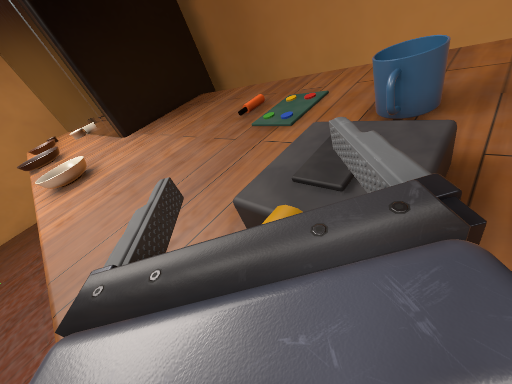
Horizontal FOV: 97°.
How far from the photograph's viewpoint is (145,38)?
105.3 centimetres

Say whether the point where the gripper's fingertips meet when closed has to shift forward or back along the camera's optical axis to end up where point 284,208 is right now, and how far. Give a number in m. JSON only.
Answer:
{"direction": "forward", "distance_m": 0.058}

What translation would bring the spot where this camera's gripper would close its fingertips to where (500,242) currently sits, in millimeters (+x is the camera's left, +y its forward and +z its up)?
(-206, 33, -62)

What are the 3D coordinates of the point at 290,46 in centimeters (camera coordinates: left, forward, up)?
(-15.3, 101.2, 64.7)

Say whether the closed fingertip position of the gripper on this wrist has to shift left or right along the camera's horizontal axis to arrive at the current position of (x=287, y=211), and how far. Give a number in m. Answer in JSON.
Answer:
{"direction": "right", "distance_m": 0.033}

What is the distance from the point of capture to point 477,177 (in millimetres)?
243

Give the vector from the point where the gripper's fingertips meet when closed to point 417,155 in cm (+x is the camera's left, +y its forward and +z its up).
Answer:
(-16.0, 6.5, 1.5)

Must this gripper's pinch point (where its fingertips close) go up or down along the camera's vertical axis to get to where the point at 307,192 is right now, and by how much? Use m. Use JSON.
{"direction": "down", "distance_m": 0.021}

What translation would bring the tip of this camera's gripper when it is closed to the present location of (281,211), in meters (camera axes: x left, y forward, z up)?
(-0.028, 0.056, -0.038)

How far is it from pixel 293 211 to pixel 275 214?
18 millimetres

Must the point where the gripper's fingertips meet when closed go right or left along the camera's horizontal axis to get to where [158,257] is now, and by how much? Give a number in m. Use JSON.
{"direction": "left", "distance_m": 0.028}

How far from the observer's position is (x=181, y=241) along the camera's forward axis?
33.2 centimetres

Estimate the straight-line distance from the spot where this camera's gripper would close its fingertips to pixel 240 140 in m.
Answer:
0.415

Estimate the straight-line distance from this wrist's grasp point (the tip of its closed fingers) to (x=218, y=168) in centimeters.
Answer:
33.2

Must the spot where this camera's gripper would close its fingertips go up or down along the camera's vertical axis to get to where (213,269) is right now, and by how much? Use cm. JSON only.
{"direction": "down", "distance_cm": 4.1}

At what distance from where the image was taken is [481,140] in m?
0.282

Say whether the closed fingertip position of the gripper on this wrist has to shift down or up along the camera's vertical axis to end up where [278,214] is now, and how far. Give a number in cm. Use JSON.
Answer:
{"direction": "down", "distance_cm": 4.1}

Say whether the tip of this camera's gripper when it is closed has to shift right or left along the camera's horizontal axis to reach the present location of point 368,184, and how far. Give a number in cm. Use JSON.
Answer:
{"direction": "right", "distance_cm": 5.6}
